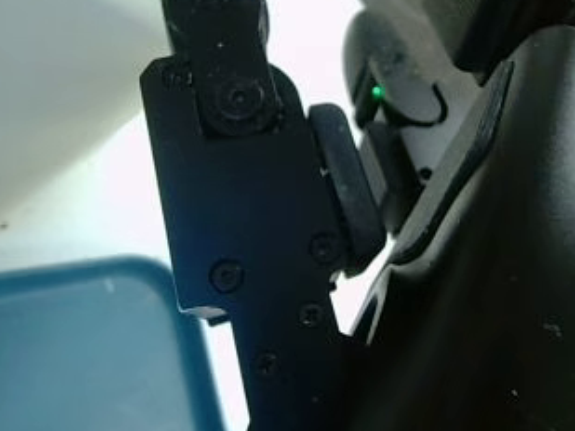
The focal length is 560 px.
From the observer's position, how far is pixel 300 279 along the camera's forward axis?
0.07m

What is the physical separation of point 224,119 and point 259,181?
0.01m

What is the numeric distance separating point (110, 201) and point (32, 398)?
9.5 cm

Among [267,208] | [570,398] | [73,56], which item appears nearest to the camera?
[570,398]

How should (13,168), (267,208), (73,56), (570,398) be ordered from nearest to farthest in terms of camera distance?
(570,398) → (267,208) → (73,56) → (13,168)

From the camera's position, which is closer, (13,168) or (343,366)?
(343,366)

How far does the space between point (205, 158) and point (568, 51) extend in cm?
5.1

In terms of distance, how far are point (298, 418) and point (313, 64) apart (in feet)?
1.36

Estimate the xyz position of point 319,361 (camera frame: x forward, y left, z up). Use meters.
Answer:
(0.071, -0.004, -0.018)

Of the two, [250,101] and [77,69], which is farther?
[77,69]

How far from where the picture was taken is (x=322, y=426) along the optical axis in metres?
0.07

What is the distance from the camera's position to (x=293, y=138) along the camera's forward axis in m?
0.08

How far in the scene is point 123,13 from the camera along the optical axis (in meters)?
0.13

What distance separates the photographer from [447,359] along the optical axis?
60 millimetres

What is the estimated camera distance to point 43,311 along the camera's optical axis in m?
0.25

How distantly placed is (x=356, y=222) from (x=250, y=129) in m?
0.02

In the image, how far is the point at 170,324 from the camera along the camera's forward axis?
287 mm

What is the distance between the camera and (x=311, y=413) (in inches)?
2.76

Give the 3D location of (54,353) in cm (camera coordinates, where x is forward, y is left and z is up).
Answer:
(24.5, 9.1, -5.4)

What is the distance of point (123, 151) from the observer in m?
0.31

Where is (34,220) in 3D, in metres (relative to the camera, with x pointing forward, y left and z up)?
(0.263, 0.108, -0.001)

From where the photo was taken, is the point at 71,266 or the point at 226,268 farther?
the point at 71,266
